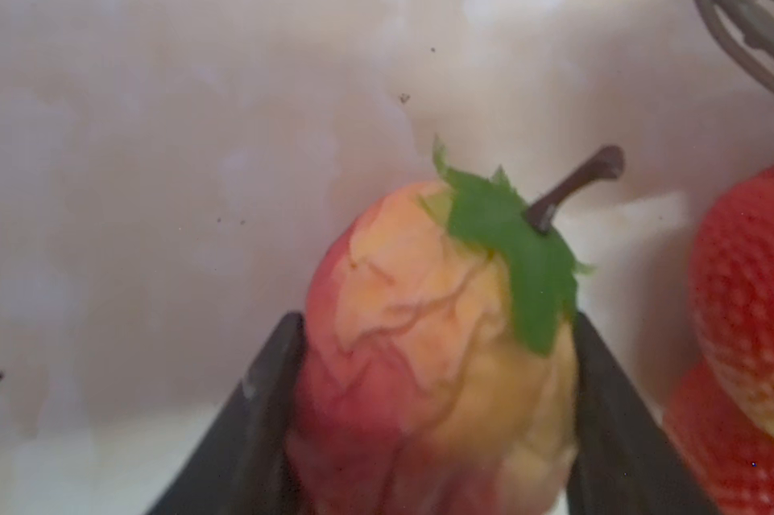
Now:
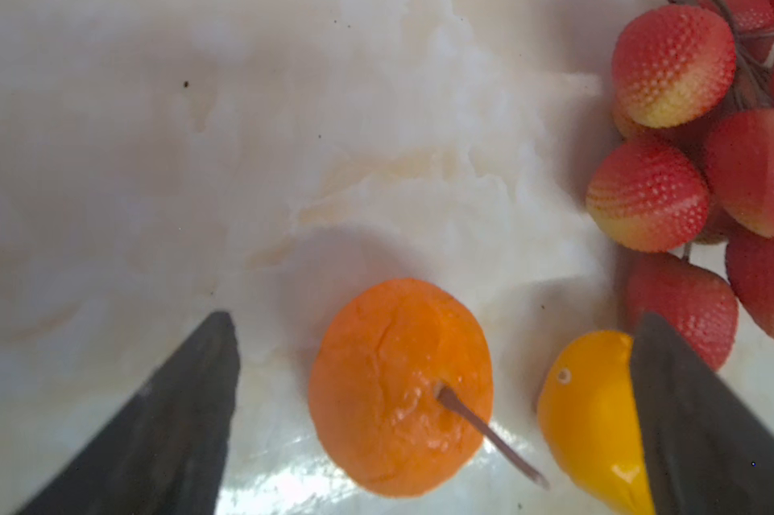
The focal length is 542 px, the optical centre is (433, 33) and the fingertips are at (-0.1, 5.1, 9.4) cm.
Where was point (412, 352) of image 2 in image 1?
out of view
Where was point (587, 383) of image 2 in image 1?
out of view
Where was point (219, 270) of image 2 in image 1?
out of view
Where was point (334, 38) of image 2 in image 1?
[222, 246]
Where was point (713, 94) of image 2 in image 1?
out of view
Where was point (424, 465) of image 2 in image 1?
out of view
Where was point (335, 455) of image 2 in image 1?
out of view
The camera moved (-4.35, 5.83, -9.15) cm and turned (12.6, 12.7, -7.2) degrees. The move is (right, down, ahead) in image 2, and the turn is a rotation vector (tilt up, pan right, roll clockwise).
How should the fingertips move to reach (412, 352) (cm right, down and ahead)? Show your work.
Same point in image 1: out of view, so can't triangulate
Depth: about 13.8 cm
Right of the camera: about -0.5 cm
Down from the camera: about 7.6 cm
From the fingertips = (right, down, depth) - fingertips = (-0.5, 7.6, 13.8) - (-0.1, 5.1, 9.4) = (-0.4, 2.5, 4.4) cm
Is that point where the fingertips would close? no
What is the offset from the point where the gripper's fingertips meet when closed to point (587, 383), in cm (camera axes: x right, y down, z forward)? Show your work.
Same point in image 1: out of view, so can't triangulate
Depth: about 16.3 cm
Right of the camera: about 4.7 cm
Down from the camera: about 9.9 cm
From the fingertips = (right, down, depth) - fingertips = (4.7, 9.9, 16.3) - (-0.1, 5.1, 9.4) = (4.8, 4.8, 6.9) cm
Is that point where the fingertips would close? no
